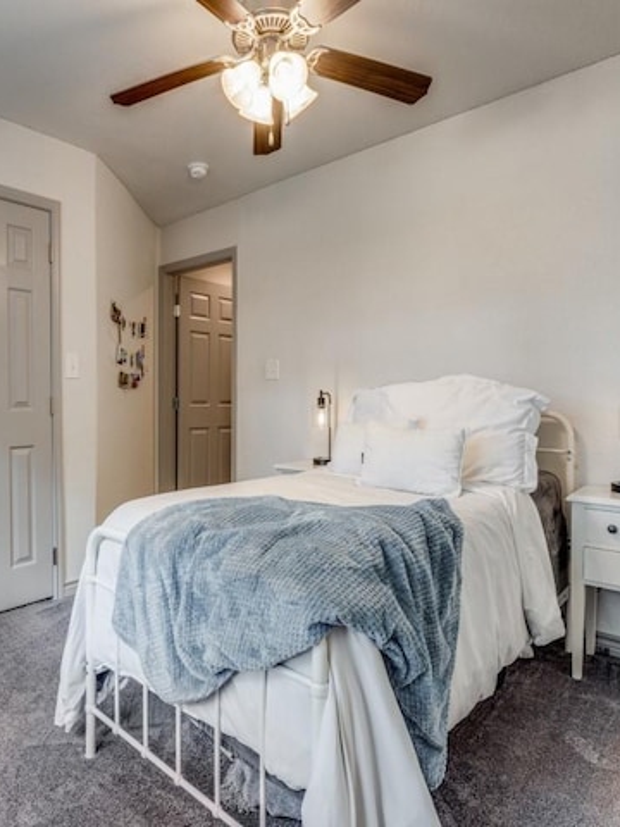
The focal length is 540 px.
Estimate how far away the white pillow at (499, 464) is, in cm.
227.7
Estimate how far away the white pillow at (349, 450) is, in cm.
268.8
